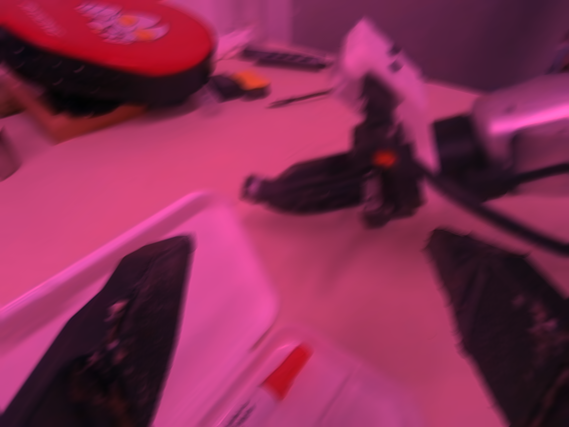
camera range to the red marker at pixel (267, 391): 19.2 cm
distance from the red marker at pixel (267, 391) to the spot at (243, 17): 69.3 cm
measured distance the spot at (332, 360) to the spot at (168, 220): 12.8 cm
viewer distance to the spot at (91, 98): 41.6 cm
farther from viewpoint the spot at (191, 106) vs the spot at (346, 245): the spot at (191, 106)
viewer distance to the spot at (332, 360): 21.0 cm
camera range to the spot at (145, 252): 8.1 cm
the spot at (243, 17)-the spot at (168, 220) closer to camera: the spot at (168, 220)
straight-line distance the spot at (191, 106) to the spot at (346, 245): 33.9 cm
